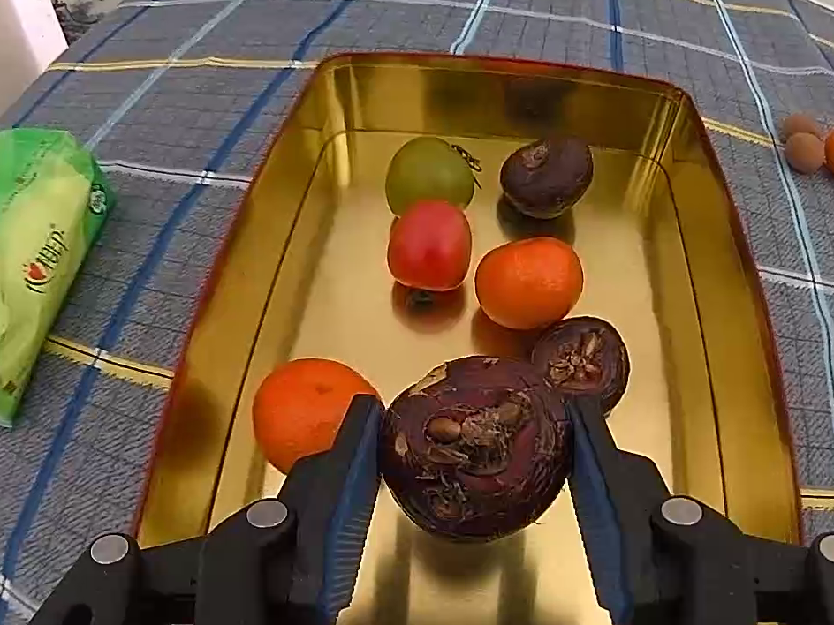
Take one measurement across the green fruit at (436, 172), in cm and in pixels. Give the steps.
Actual size ≈ 3.9 cm
Edges: (385, 180), (479, 167)
Size in pixels = √((479 − 385)² + (180 − 167)²) = 95 px
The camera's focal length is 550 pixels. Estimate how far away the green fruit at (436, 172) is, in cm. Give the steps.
Distance = focal length × actual size / size in pixels = 550 × 3.9 / 95 = 22.6 cm
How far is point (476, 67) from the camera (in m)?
0.243
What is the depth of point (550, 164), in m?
0.228
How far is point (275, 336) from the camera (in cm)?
20.0
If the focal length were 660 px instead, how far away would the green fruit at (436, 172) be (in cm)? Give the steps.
Distance = focal length × actual size / size in pixels = 660 × 3.9 / 95 = 27.1 cm
